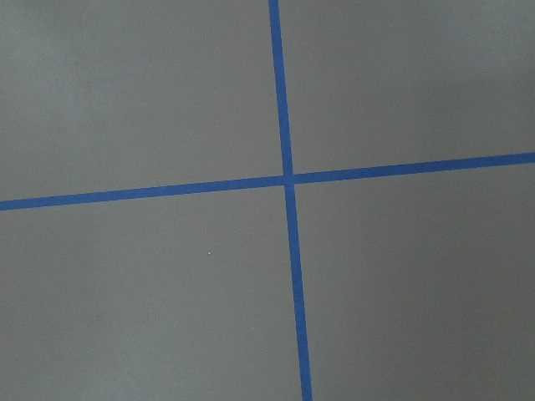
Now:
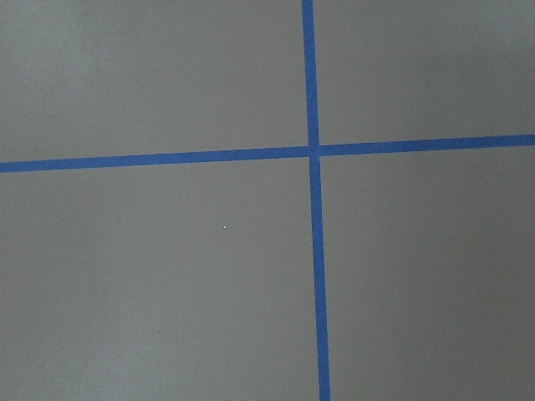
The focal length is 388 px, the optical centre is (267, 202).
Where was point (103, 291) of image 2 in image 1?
[98, 317]
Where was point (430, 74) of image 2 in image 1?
[390, 107]
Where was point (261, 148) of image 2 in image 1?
[240, 179]
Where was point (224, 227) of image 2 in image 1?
[209, 253]
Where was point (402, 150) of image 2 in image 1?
[368, 176]
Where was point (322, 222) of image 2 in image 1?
[299, 245]
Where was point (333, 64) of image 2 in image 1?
[302, 101]
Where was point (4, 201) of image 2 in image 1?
[6, 237]
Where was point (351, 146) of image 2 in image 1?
[322, 174]
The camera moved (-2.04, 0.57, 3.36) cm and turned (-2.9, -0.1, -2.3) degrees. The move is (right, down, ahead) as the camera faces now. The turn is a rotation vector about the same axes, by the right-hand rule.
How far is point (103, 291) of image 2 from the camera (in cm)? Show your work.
Match in image 1: (98, 317)
Lens distortion: small
Without the rotation = (98, 317) rotated by (2.9, 0.1, 2.3) degrees = (97, 289)
Disparity in x = 97 - 103 = -6 px, too small to triangulate
Estimated depth ≈ 39.0 cm
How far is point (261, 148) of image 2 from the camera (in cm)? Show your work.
Match in image 1: (240, 179)
Lens distortion: small
Without the rotation = (240, 179) rotated by (2.9, 0.1, 2.3) degrees = (242, 158)
Disparity in x = 242 - 261 = -19 px
Pixels from centre = 242 - 267 = -25 px
Depth = (focal length · move right - pixels from centre · move ahead) / disparity = (388 · (-2.04) - (-25) · 3.36) / (-19) = (-791.52 - (-84)) / (-19) = -707.52 / (-19) = 37.2 cm
